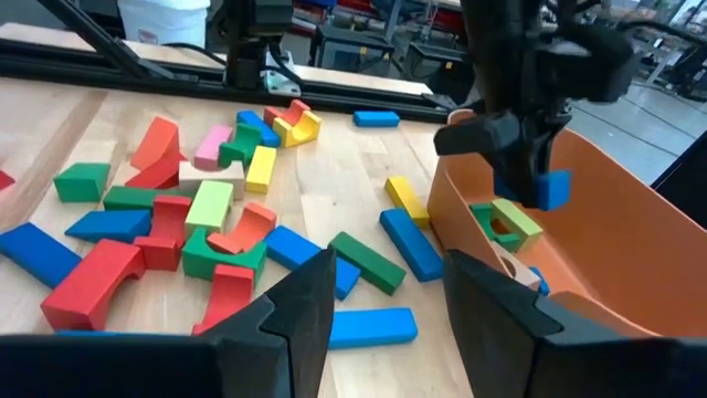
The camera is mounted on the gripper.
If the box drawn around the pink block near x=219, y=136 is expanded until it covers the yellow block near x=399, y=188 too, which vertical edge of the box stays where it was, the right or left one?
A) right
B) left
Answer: B
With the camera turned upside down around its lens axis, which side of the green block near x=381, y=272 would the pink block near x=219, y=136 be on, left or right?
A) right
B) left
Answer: A
